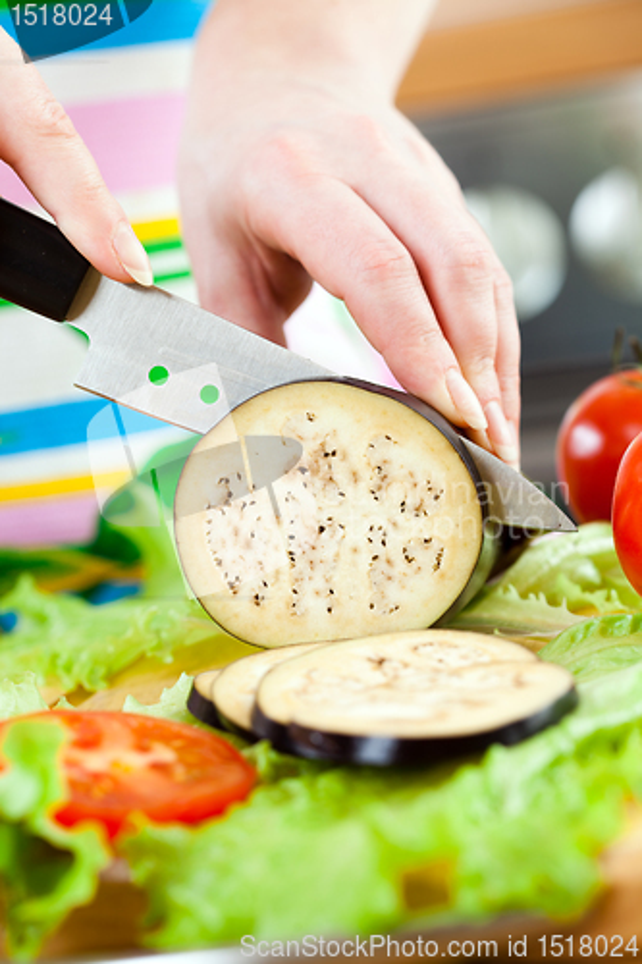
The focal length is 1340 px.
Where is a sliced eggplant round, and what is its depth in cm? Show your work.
Position in the image: (411, 696)
Edge pixels: (257, 708), (573, 685)
Apparent size = √((573 − 257)² + (708 − 685)²) = 317 px
Real size ≈ 8.2 cm
Depth = focal length × real size / apparent size = 1340 × 8.2 / 317 = 34.7 cm
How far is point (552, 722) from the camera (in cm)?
33.6
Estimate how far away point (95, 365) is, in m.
0.45
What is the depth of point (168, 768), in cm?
33.6
